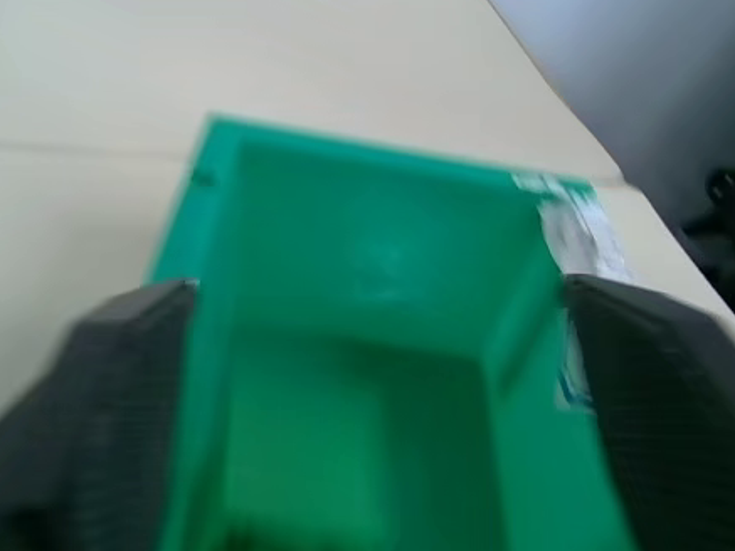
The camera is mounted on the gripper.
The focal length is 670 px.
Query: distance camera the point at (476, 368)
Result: Maybe 0.248 m.
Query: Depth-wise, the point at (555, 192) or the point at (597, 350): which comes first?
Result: The point at (597, 350) sits closer.
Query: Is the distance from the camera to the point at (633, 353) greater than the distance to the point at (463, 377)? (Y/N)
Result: N.
